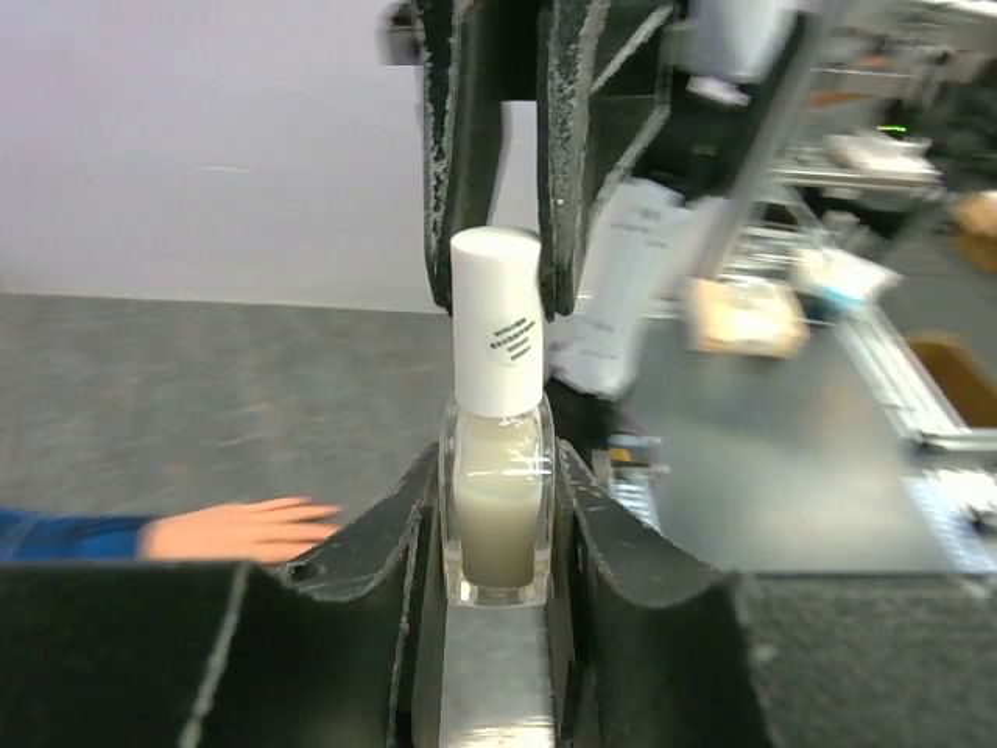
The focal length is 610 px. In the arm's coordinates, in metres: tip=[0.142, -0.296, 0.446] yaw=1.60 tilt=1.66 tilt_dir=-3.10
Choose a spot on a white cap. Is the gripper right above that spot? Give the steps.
White cap: pixel (496, 320)
Where the gripper would land: (500, 452)
Offset right in the picture ≈ -0.005 m
Offset up in the picture ≈ -0.015 m (measured parallel to the ground, though from here the point appears above the landing spot)
Picture right, in the arm's axes = (cos(yaw), sin(yaw)) = (cos(1.60), sin(1.60)) = (-0.029, 1.000)
Picture up, in the arm's axes = (-sin(yaw), cos(yaw)) = (-1.000, -0.029)
Move = offset right · picture right + offset up · picture up = -0.005 · (-0.029, 1.000) + (-0.015) · (-1.000, -0.029) = (0.015, -0.005) m
Goal = tip + move = (0.142, -0.296) + (0.015, -0.005) = (0.157, -0.301) m
Distance to move = √(0.015² + (-0.005)²) = 0.016 m
Lined up (within 0.02 m)? 0.016 < 0.02, so yes
